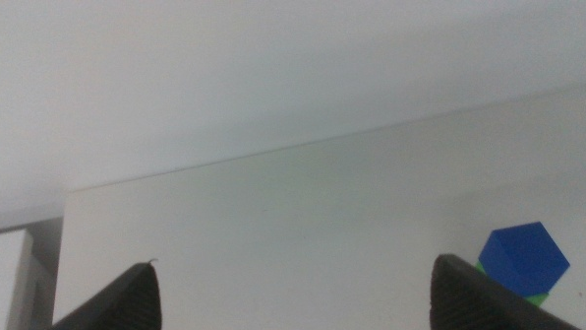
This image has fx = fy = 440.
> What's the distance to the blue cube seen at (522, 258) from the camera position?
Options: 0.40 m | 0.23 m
0.40 m
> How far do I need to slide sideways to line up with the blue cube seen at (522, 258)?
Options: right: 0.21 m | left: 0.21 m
right: 0.21 m
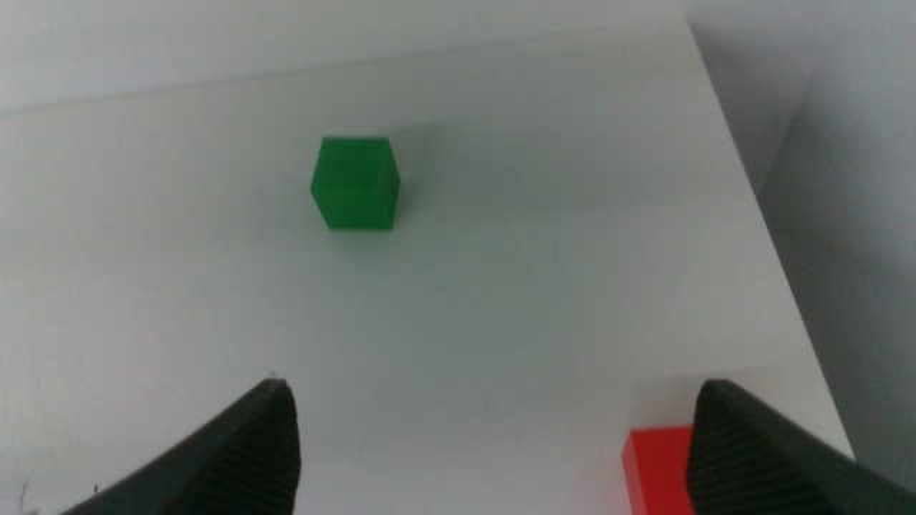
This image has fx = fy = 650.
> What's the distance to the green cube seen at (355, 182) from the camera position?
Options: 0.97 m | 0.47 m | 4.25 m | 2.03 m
0.47 m
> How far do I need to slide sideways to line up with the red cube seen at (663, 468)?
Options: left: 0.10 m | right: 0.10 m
right: 0.10 m
